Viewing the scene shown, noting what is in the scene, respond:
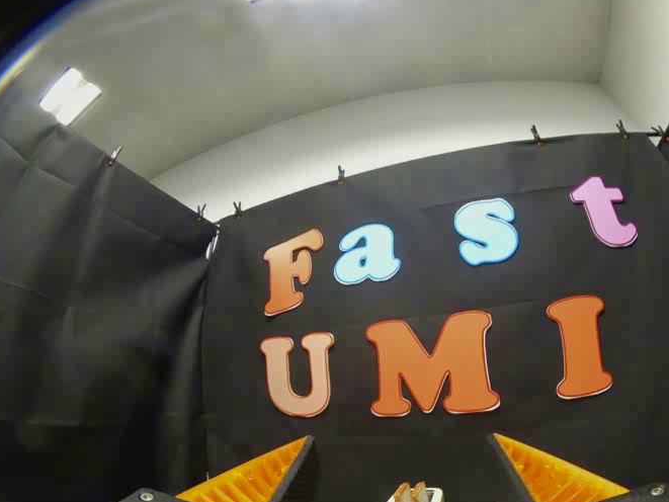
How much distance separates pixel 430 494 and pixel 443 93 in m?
2.71

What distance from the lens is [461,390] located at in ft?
2.23

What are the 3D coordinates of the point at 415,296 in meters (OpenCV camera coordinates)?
(0.219, 0.139, 0.877)

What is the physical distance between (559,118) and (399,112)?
3.655 feet

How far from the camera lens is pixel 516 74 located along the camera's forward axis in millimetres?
2067

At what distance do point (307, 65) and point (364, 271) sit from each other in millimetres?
2116

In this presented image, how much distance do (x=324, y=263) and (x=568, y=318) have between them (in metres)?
0.77

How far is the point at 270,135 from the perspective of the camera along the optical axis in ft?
8.71

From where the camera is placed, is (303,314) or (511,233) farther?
(303,314)

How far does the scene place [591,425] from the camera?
48.8cm

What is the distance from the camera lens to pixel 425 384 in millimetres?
727

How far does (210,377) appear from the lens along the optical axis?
108.5 cm

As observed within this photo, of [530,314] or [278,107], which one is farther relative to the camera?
[278,107]

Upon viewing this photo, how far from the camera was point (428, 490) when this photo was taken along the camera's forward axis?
540 millimetres

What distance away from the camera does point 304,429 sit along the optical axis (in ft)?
2.70

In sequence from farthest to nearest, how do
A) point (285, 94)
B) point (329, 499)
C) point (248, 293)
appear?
point (285, 94)
point (248, 293)
point (329, 499)

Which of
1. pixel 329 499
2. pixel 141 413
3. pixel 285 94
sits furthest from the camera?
pixel 285 94

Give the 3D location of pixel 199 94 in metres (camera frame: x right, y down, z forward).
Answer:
(-1.174, -1.506, 2.288)

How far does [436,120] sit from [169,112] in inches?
85.88

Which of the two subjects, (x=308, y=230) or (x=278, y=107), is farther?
(x=278, y=107)

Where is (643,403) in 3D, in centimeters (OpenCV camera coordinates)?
(71.9, 38.9, 44.3)

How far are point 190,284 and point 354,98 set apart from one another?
2.12 m

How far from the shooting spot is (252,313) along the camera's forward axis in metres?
1.14
